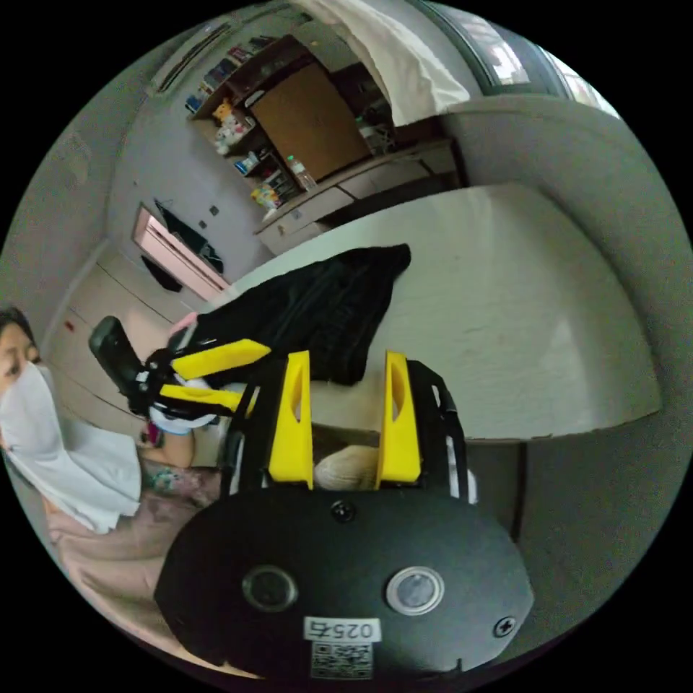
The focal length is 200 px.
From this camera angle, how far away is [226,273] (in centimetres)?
256.3

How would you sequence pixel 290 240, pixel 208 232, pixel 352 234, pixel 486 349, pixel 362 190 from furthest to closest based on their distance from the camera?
pixel 208 232 → pixel 290 240 → pixel 362 190 → pixel 352 234 → pixel 486 349

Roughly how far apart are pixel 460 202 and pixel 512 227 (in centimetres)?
13.5

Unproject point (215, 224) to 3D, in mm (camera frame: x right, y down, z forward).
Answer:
(-1580, -1513, 1825)

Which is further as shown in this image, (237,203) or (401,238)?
(237,203)

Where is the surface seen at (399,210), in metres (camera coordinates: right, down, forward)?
(0.110, -0.313, 0.377)

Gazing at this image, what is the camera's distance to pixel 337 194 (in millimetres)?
1011

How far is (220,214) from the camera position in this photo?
66.75 inches

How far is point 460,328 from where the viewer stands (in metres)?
0.197

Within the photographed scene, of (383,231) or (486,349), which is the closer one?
(486,349)

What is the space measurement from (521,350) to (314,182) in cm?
151.8

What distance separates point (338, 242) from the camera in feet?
1.434

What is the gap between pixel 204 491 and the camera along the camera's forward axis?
35.0 cm

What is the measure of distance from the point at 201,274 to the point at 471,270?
4007mm

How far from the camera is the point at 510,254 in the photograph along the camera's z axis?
196 mm

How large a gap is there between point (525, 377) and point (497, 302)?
89mm

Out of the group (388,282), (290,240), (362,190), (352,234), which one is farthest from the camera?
(290,240)

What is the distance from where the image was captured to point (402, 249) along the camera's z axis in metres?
0.288

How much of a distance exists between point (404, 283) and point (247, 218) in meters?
2.316

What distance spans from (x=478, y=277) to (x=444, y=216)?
6.98 inches

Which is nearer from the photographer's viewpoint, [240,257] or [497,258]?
[497,258]

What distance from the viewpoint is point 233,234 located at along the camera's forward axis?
194.3 cm

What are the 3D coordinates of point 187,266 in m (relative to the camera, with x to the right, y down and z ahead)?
(-2.814, -1.503, 2.703)
